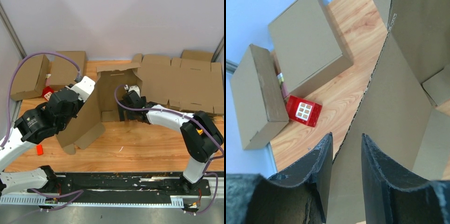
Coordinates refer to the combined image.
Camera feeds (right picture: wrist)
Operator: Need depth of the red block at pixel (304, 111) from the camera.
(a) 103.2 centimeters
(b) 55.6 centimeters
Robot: b
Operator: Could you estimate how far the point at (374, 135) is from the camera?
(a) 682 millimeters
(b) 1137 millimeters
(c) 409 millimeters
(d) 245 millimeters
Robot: d
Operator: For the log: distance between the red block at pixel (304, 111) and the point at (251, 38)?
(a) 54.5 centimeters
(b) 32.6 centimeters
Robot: b
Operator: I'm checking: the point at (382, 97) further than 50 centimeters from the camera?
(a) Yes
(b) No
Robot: b
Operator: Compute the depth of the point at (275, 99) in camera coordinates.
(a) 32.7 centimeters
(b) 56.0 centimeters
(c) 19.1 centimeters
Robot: b
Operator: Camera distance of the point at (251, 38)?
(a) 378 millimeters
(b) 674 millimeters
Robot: b
